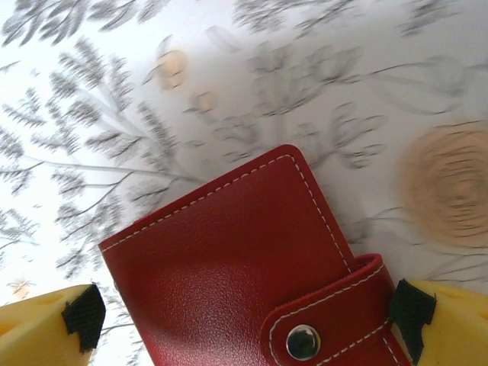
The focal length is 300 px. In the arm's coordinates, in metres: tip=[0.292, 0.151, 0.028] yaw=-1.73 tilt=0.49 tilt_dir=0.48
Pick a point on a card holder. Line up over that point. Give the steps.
Card holder: pixel (229, 274)
Spot straight below the gripper: (251, 293)
Gap right in the picture ≈ -0.008 m
Gap up in the picture ≈ 0.006 m
Picture right, in the arm's axes = (cos(yaw), sin(yaw)) = (cos(-1.73), sin(-1.73)) = (-0.159, -0.987)
Picture up, in the arm's axes = (-sin(yaw), cos(yaw)) = (0.987, -0.159)
Move = gap right × picture right + gap up × picture up = -0.008 × (-0.159, -0.987) + 0.006 × (0.987, -0.159) = (0.007, 0.007) m
Target = tip + move = (0.292, 0.151) + (0.007, 0.007) = (0.299, 0.158) m
Distance to move = √(0.007² + 0.007²) = 0.010 m
Lined up before moving (within 0.02 m)? 0.010 < 0.02, so yes
